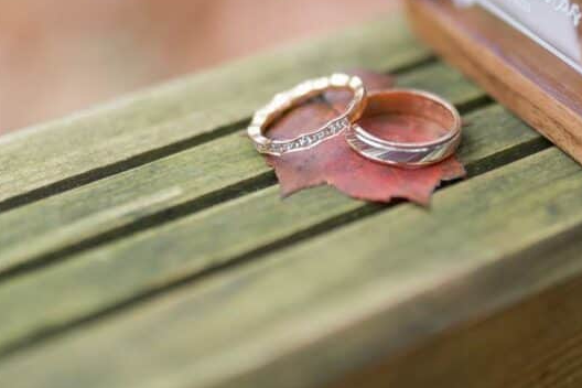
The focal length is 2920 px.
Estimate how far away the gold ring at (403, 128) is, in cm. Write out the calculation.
Opposite edges: (346, 128), (462, 128)
Actual span ≈ 2.2 cm
Span in the image = 462 - 346 = 116 px
Distance from the camera = focal length * actual span / span in the image = 2920 * 2.2 / 116 = 55.4 cm
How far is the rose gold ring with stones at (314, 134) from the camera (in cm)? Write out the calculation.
Opposite edges: (251, 141), (365, 86)
Actual span ≈ 2.5 cm
Span in the image = sqrt((365 - 251)^2 + (141 - 86)^2) = 127 px
Distance from the camera = focal length * actual span / span in the image = 2920 * 2.5 / 127 = 57.5 cm
